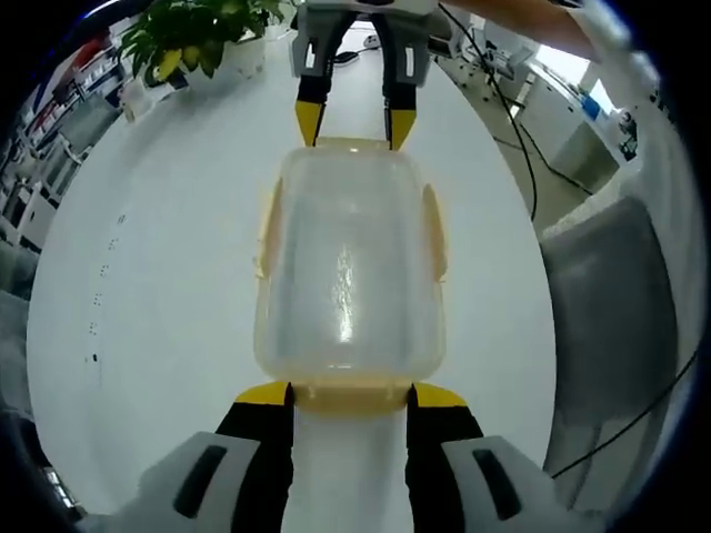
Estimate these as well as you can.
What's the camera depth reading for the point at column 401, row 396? The point at column 401, row 396 lies at roughly 3.9 inches from the camera.
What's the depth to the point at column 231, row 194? The camera sees the point at column 231, row 194 at a depth of 9.5 inches.
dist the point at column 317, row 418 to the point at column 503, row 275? From the point at column 317, row 418 to the point at column 503, row 275 it is 9.2 inches.
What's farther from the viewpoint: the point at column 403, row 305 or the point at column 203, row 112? Of the point at column 403, row 305 and the point at column 203, row 112, the more distant from the viewpoint is the point at column 203, row 112.
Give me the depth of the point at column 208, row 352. Looking through the camera, the point at column 208, row 352 is about 7.1 inches away.
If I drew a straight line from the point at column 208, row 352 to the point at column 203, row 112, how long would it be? The Euclidean distance from the point at column 208, row 352 to the point at column 203, row 112 measures 18.1 inches.
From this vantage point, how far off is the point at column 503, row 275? Seen from the camera, the point at column 503, row 275 lies at a depth of 8.6 inches.
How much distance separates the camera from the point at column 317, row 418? The camera sees the point at column 317, row 418 at a depth of 6.6 inches.
